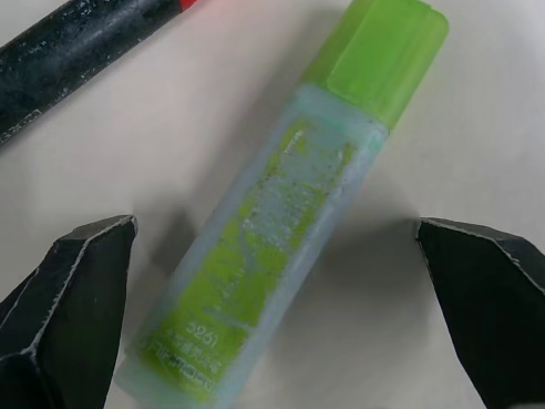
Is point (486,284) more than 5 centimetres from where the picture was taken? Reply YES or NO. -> YES.
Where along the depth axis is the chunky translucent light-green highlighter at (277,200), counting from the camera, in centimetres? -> Depth: 9.0 centimetres.
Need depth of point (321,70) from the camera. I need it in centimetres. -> That's 9.6 centimetres.
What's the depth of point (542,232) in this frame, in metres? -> 0.108 metres or so.
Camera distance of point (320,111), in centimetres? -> Point (320,111) sits about 9.4 centimetres away.
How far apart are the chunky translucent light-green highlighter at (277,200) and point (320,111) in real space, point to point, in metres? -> roughly 0.022 metres
